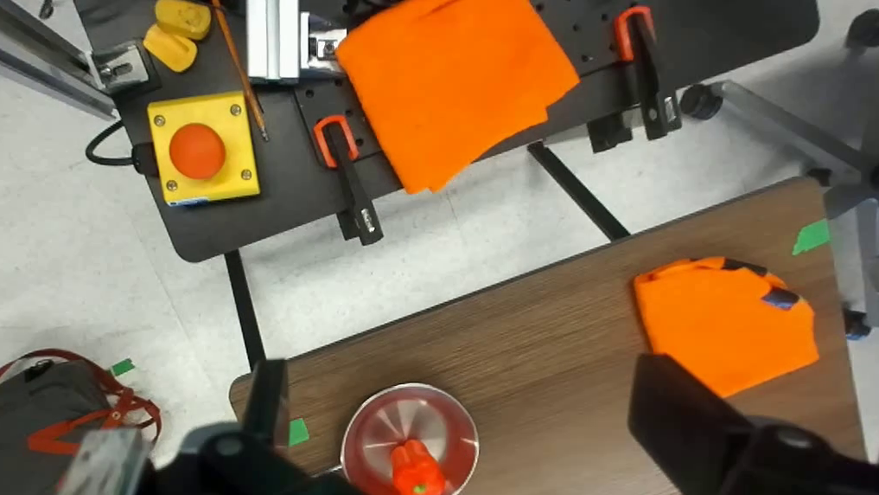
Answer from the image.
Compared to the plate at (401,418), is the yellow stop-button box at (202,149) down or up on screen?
up

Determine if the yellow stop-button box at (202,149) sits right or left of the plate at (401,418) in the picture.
left

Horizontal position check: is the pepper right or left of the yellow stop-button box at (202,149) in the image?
right

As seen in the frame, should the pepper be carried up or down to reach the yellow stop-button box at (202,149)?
up

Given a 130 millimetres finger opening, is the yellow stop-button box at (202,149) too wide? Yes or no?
no

